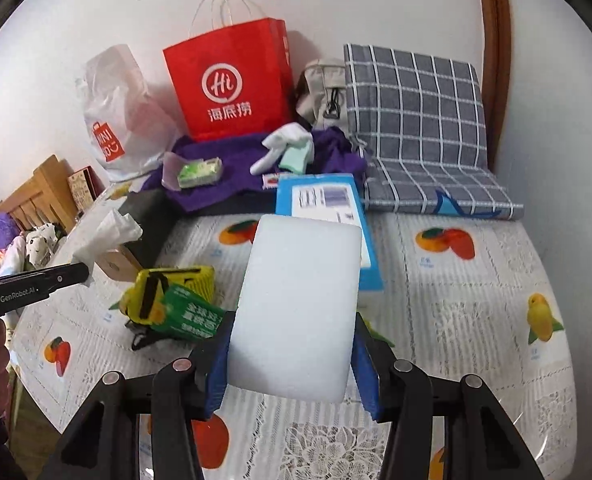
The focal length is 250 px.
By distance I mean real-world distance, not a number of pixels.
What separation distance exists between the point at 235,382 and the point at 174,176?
42.7 centimetres

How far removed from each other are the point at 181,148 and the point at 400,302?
511 mm

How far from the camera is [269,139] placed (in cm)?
38.0

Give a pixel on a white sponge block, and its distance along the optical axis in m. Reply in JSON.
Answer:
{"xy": [299, 302], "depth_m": 0.094}

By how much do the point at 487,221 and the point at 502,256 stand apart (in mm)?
67

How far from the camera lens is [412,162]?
377 mm

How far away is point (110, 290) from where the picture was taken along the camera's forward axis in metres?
0.27

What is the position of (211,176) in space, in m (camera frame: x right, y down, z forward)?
(-0.140, -0.108, 0.390)

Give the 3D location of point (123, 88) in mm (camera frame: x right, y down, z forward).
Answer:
(-342, -311, 339)

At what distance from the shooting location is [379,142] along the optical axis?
37.3 cm

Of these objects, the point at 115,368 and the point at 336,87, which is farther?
the point at 336,87

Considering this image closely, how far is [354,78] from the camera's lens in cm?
33.2

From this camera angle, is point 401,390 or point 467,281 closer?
point 401,390

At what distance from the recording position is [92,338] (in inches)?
8.59

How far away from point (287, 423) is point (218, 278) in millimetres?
172

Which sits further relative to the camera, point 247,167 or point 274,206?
point 247,167

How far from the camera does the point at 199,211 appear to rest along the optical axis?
0.35 meters

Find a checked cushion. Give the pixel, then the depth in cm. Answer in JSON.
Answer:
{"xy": [416, 113], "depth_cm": 34.5}

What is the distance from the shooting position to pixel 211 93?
16.47 inches
